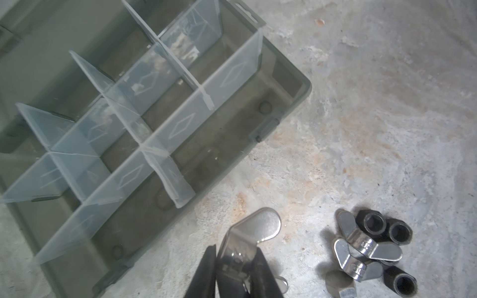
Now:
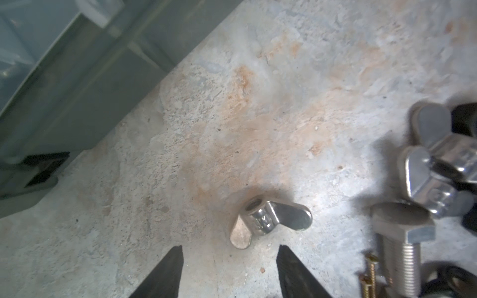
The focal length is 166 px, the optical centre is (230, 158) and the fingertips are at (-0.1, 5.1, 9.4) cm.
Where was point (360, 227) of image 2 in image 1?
[323, 288]
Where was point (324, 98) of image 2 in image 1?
[287, 208]
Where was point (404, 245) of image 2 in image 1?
out of view
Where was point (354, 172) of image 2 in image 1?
[311, 251]
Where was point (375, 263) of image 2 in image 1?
out of view
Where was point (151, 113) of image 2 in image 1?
[189, 220]
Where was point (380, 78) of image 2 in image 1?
[315, 196]
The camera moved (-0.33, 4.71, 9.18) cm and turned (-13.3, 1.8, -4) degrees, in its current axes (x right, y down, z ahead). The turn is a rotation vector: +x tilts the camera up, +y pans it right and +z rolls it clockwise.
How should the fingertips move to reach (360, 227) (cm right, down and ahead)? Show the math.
Match in image 1: (323, 288)
Lens distortion: small
Without the rotation = (323, 288) rotated by (13.3, -1.8, 4) degrees = (298, 238)
Disparity in x = 298 − 360 = -62 px
Pixels from centre = 298 − 230 = 68 px
Depth = (focal length × move right − pixels from centre × move ahead) / disparity = (166 × (-0.33) − 68 × 9.18) / (-62) = (-54.78 − 624.24) / (-62) = -679.02 / (-62) = 11.0 cm
Right of the camera ≈ 8.7 cm
Down from the camera ≈ 4.2 cm
Offset = (right, down, depth) − fingertips = (8.7, 4.2, 11.0) − (-0.1, 5.1, 9.4) = (8.8, -0.9, 1.6) cm
Is that point where the fingertips would close? no
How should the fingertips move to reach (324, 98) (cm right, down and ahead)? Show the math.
Match in image 1: (287, 208)
Lens distortion: small, but non-square pixels can throw off triangulation
Depth ≈ 10.4 cm
Right of the camera ≈ 5.9 cm
Down from the camera ≈ -3.5 cm
Offset = (right, down, depth) − fingertips = (5.9, -3.5, 10.4) − (-0.1, 5.1, 9.4) = (6.0, -8.6, 1.0) cm
Is that point where the fingertips would close? no
